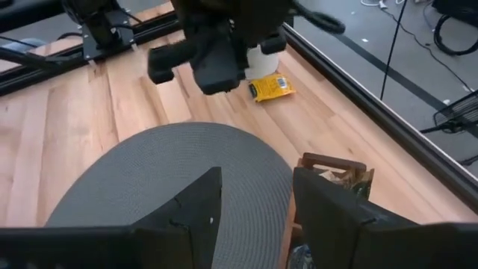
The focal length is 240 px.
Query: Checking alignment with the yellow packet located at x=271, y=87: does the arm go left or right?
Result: right
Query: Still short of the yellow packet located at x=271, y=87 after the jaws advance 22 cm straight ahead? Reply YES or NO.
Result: YES
